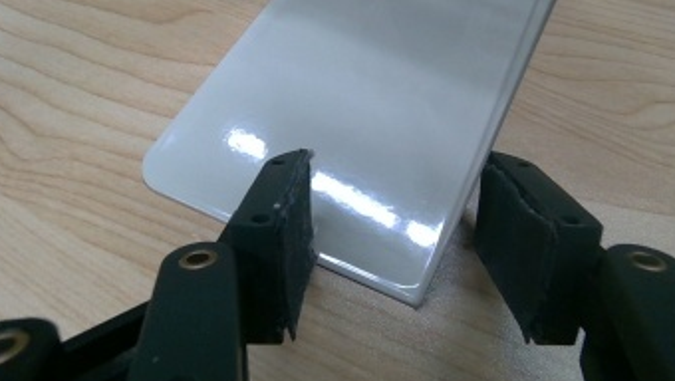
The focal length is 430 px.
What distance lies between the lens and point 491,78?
13.1cm

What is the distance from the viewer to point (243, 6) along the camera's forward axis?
0.507ft

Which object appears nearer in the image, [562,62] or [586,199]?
[586,199]

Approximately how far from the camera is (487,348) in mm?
96

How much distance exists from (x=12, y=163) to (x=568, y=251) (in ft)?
0.475

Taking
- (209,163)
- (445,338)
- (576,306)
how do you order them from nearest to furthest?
(576,306) < (445,338) < (209,163)

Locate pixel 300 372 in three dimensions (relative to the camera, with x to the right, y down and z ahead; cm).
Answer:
(-0.8, 4.0, 9.7)

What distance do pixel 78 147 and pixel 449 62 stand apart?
115mm

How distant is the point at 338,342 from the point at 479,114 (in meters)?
0.075

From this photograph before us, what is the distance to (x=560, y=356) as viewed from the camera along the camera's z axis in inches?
3.71

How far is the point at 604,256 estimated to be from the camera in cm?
6.5

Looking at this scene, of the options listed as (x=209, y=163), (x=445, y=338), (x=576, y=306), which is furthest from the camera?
(x=209, y=163)

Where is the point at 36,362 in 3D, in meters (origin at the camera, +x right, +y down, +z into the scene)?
(-0.035, 0.020, 0.052)

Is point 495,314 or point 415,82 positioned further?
point 415,82

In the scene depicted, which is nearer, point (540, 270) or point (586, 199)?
point (540, 270)

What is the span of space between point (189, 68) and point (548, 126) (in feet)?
0.373

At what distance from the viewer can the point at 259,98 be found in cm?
13.3

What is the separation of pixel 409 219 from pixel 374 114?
35mm

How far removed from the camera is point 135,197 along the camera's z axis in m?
0.120

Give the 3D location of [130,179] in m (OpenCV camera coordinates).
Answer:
(-0.058, -0.003, 0.123)

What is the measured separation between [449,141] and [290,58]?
59 mm

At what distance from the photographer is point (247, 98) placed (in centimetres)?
13.3

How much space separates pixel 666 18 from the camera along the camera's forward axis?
5.52 inches
